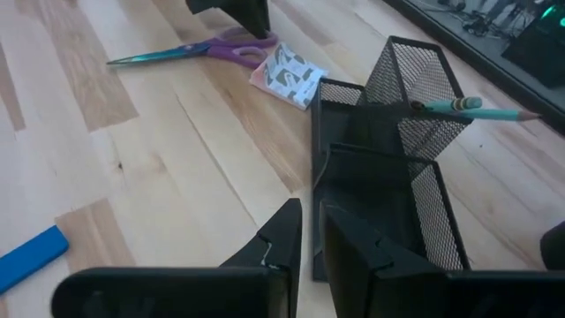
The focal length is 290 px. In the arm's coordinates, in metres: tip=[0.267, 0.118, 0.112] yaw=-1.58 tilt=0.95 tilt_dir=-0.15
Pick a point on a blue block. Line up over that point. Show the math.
Blue block: at (24, 261)
Spot straight below the gripper: (263, 278)
Error right in the image ≈ -0.165 m
Error up in the image ≈ 0.003 m
Image right, in the arm's axes = (cos(yaw), sin(yaw)) = (cos(-1.58), sin(-1.58)) = (-0.009, -1.000)
Image up, in the arm's axes = (-sin(yaw), cos(yaw)) = (1.000, -0.009)
Move = error right * image right + error up * image up = -0.165 * (-0.009, -1.000) + 0.003 * (1.000, -0.009) = (0.004, 0.165) m
Goal = tip + move = (0.267, 0.118) + (0.004, 0.165) = (0.271, 0.283) m
Distance to move = sqrt(0.004^2 + 0.165^2) = 0.165 m
Lined up before the move (within 0.02 m)? 0.165 >= 0.02, so no
